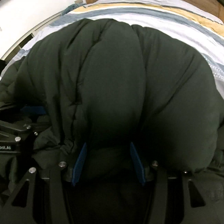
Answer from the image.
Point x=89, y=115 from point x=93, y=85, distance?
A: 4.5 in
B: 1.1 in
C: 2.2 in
B: 1.1 in
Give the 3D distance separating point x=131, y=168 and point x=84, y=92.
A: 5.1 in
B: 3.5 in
B: 3.5 in
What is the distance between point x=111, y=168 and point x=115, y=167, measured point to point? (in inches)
0.2 in
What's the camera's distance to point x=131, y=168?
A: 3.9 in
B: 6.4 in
A: 3.9 in
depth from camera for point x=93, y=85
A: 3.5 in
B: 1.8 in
A: 3.5 in
